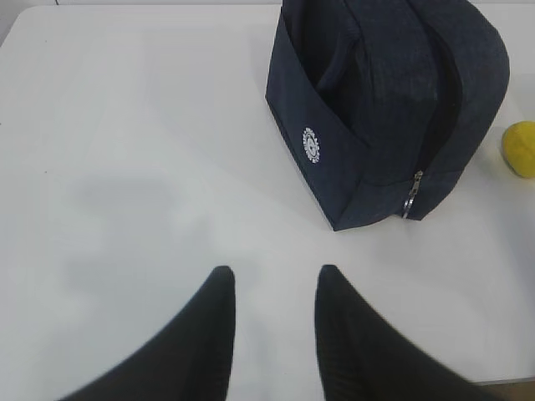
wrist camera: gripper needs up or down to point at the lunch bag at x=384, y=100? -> up
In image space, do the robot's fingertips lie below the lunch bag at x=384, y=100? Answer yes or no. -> yes
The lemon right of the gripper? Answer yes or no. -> yes
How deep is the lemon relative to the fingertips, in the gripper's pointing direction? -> 296 mm
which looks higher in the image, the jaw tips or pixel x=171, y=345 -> the jaw tips
